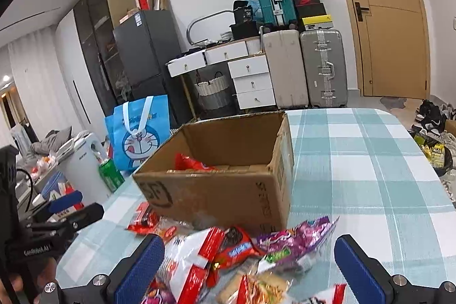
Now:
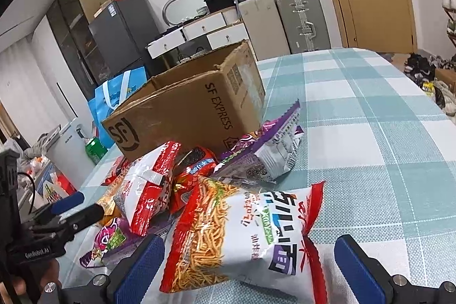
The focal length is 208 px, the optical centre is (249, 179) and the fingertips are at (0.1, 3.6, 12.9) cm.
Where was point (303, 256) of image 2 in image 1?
out of view
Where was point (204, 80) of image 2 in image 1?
[255, 179]
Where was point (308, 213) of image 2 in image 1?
out of view
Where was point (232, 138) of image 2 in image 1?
[269, 223]
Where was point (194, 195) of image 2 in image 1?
[241, 287]
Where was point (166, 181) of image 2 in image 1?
[209, 263]
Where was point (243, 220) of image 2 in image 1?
out of view
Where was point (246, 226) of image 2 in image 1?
out of view
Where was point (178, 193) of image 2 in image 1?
[217, 271]
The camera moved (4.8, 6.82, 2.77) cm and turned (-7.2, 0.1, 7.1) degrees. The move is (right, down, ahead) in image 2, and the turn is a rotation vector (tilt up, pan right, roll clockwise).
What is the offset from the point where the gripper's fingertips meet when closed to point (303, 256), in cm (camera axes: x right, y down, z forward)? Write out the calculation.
Match in image 1: out of view, so can't triangulate
Estimated depth ≈ 11.2 cm
Right of the camera ≈ 3.2 cm
Down from the camera ≈ 4.5 cm
Offset = (right, down, depth) - fingertips = (3.2, 4.5, 11.2) - (0.1, 3.6, 12.9) = (3.1, 0.9, -1.7) cm
Between the fingers? maybe
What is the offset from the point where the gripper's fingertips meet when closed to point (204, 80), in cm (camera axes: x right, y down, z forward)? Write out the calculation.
Match in image 1: (255, 179)
Lens distortion: too large to triangulate
Estimated depth ≈ 18.2 cm
Right of the camera ≈ -4.4 cm
Down from the camera ≈ -9.6 cm
Offset = (right, down, depth) - fingertips = (-4.4, -9.6, 18.2) - (0.1, 3.6, 12.9) = (-4.5, -13.2, 5.3) cm
Between the fingers? no
